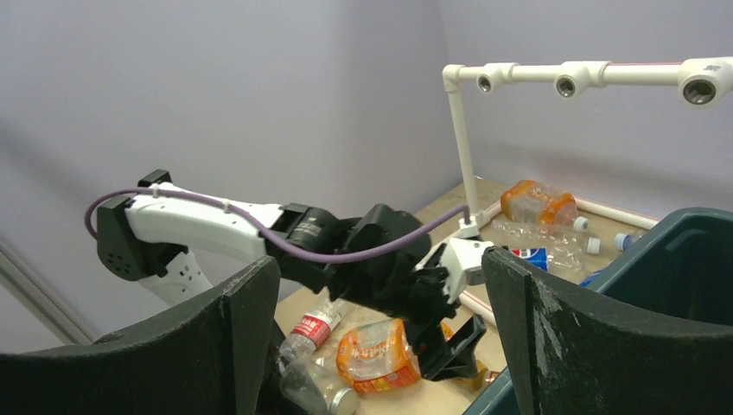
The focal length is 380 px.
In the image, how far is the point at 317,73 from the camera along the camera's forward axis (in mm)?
834

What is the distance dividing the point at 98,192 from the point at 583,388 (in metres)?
0.809

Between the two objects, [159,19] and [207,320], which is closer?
[207,320]

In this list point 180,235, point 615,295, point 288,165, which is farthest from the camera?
point 288,165

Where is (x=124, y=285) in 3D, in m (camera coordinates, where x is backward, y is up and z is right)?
(-0.727, -0.145, -0.488)

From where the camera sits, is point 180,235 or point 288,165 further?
point 288,165

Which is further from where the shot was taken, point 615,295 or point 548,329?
point 615,295

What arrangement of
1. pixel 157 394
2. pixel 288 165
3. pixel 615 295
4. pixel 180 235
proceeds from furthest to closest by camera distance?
pixel 288 165
pixel 180 235
pixel 615 295
pixel 157 394

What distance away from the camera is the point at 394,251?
36.1 cm

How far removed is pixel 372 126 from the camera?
94.0 cm

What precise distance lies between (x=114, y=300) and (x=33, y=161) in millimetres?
286

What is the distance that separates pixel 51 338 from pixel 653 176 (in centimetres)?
113.4

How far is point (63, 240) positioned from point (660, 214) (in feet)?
3.548

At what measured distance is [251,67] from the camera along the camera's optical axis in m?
0.760

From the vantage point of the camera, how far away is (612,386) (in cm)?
6.7

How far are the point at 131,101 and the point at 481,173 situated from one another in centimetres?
81.7

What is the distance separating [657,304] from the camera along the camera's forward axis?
0.954 feet

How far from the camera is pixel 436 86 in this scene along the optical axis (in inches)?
39.73

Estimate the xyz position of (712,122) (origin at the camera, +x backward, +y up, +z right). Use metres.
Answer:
(-0.557, 0.134, 0.511)

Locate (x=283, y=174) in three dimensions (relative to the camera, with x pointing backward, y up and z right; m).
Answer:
(-0.849, 0.085, -0.204)

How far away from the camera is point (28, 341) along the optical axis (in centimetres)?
67.1

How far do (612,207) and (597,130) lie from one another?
0.164 m

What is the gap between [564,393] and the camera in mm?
84
